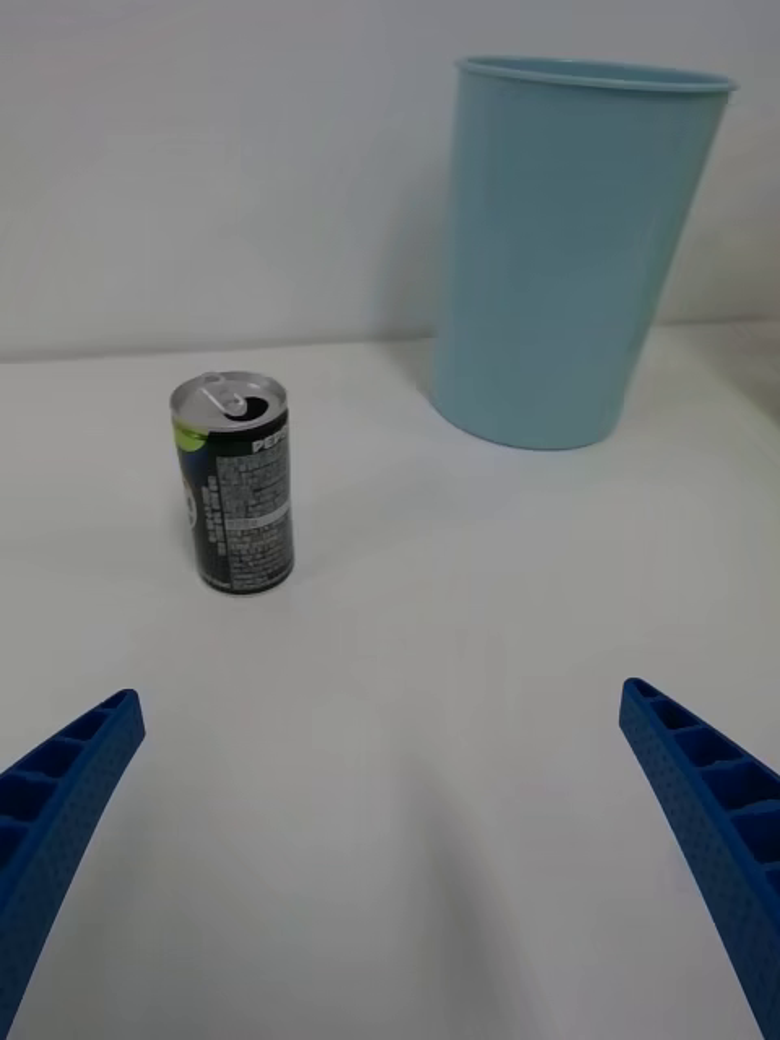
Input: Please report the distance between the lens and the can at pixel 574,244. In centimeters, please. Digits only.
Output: 37.4
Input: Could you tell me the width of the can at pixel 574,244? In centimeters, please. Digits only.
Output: 14.6
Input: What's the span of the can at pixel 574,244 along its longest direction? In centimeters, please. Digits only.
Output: 26.7
